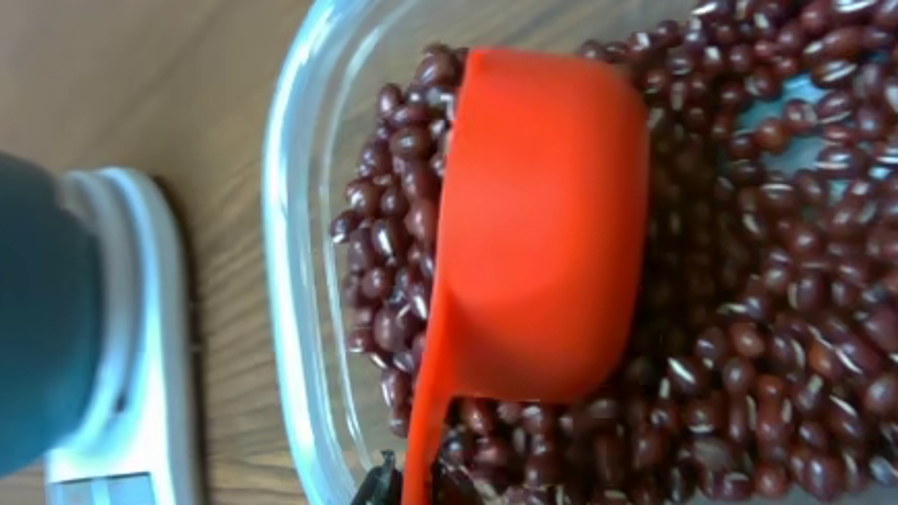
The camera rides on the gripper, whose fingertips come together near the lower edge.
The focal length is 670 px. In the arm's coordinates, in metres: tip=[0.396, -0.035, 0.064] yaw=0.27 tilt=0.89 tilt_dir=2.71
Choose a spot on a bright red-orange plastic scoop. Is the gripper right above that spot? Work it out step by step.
Bright red-orange plastic scoop: pixel (545, 199)
Where the gripper would land: (576, 465)
Offset right in the picture ~ 0.014 m (as if seen from straight overhead; perspective puts the point's pixel left of the landing spot)
Offset up in the picture ~ 0.043 m
Picture right, in the arm's axes = (cos(yaw), sin(yaw)) = (cos(0.27), sin(0.27)) = (0.964, 0.267)
Picture up, in the arm's axes = (-sin(yaw), cos(yaw)) = (-0.267, 0.964)
Move = offset right * picture right + offset up * picture up = 0.014 * (0.964, 0.267) + 0.043 * (-0.267, 0.964) = (0.002, 0.045) m
New position = tip + move = (0.396, -0.035) + (0.002, 0.045) = (0.398, 0.010) m
Distance to move = sqrt(0.002**2 + 0.045**2) = 0.045 m
Lined up (within 0.02 m)? 0.045 >= 0.02, so no
